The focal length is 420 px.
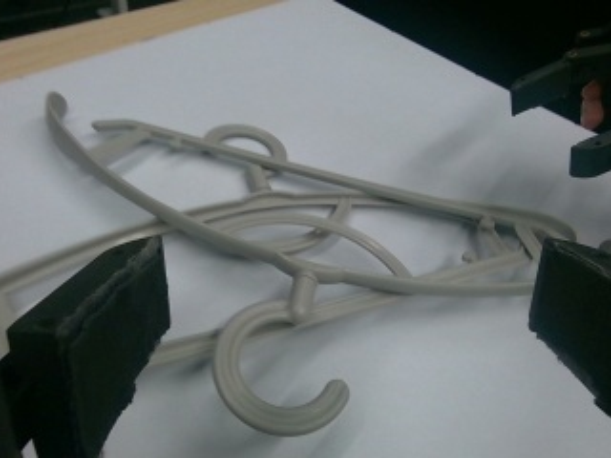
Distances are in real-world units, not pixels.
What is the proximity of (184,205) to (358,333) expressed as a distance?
14.1 centimetres

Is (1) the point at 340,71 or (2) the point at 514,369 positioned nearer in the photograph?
(2) the point at 514,369

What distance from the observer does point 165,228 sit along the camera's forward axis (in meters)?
0.26

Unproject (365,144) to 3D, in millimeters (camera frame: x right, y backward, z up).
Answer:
(53, -362, 74)

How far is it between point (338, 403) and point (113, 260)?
0.13 meters

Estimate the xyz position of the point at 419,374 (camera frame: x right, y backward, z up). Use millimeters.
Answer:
(64, -232, -83)

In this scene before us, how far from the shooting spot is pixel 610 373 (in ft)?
0.24

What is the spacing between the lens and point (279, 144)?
337 mm

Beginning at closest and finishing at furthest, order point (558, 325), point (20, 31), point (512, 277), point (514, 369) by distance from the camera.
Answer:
point (558, 325) → point (514, 369) → point (512, 277) → point (20, 31)

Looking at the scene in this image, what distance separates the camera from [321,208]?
0.30 meters

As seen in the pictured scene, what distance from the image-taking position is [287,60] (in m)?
0.43

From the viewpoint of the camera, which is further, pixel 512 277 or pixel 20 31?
pixel 20 31

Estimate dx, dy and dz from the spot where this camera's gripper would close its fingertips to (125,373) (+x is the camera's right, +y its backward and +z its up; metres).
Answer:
(-0.045, 0.037, -0.019)

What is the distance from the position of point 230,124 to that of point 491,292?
0.23 m

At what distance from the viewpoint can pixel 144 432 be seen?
0.19 metres

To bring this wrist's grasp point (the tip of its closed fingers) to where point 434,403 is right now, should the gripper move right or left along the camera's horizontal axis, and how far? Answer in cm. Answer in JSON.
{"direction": "right", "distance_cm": 5.8}

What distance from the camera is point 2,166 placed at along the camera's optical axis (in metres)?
0.27

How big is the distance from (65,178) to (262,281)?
150mm

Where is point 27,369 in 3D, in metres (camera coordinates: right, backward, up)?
(-0.041, -0.061, -0.021)

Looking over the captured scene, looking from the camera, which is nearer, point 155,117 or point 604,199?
point 155,117

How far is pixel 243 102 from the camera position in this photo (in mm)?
369

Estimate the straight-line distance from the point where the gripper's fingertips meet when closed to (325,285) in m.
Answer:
0.15

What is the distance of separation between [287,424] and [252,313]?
54mm

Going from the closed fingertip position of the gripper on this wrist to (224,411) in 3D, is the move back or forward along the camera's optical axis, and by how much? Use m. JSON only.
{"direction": "forward", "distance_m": 0.088}

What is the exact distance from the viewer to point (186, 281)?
0.24m

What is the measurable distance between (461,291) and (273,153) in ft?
0.57

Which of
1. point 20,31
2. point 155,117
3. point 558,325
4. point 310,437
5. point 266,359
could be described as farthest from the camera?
point 20,31
